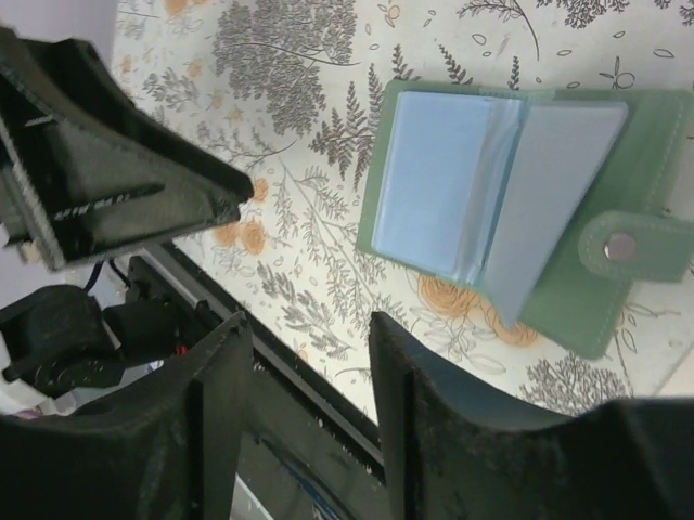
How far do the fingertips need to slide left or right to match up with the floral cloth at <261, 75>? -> 38 millimetres left
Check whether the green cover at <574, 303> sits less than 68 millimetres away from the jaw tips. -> No
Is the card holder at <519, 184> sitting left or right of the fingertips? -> Right
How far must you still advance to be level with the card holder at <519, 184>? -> Approximately 84 millimetres
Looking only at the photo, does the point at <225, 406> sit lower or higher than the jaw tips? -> Lower
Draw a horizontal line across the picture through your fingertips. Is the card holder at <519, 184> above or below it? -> Above
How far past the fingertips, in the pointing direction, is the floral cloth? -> Approximately 256 millimetres
